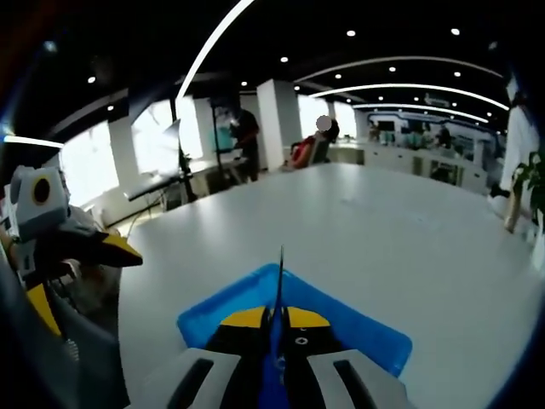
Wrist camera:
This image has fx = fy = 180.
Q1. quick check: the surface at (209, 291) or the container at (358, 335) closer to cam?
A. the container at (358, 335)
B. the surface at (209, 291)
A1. A

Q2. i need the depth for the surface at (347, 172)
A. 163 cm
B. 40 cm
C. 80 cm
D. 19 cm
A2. C

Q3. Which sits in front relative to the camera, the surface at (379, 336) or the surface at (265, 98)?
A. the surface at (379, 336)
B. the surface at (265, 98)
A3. A

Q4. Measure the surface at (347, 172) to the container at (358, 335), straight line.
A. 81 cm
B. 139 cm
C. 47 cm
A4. A

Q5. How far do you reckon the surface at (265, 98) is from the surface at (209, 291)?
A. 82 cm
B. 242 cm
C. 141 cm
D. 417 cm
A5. D

